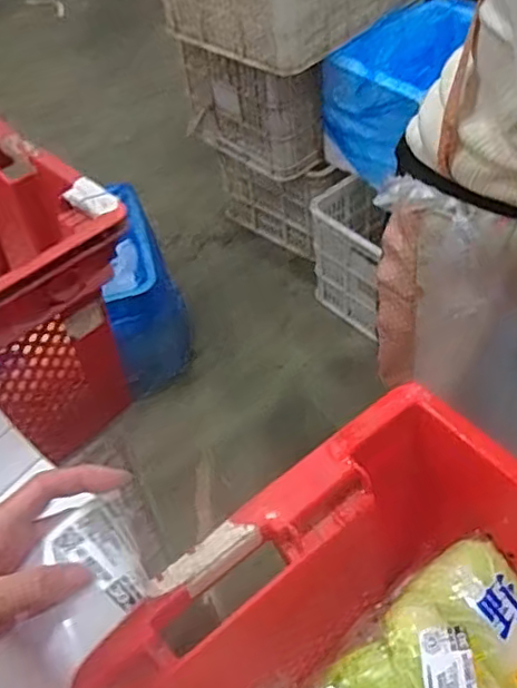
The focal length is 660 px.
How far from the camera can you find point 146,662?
421mm

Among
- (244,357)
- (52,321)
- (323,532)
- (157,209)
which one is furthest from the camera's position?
(157,209)

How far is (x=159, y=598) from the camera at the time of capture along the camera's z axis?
436 millimetres

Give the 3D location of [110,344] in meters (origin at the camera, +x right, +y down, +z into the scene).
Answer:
(-0.171, 0.000, 0.823)

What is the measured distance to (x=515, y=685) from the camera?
466 mm

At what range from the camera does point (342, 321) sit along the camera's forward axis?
1814 millimetres

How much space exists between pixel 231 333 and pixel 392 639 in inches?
57.80

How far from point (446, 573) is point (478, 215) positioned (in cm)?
35.0

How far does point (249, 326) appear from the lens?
6.242 ft

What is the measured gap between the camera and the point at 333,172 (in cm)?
174.8

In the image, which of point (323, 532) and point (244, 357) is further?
point (244, 357)

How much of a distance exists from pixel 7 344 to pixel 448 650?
0.507 meters

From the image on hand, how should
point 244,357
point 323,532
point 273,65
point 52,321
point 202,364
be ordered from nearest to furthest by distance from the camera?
point 323,532
point 52,321
point 273,65
point 244,357
point 202,364

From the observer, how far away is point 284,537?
461mm

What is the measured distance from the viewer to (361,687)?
0.450 m

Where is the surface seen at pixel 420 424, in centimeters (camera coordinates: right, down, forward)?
(13.3, 6.5, 52.6)

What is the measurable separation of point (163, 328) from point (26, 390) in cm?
80.5

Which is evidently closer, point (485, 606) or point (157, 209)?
point (485, 606)

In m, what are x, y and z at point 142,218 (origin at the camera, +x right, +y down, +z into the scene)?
(-0.277, -0.311, 1.687)

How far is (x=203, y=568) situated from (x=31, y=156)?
1.787 feet

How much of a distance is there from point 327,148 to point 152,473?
907 millimetres

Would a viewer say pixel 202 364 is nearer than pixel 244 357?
No

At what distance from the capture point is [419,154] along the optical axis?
691mm
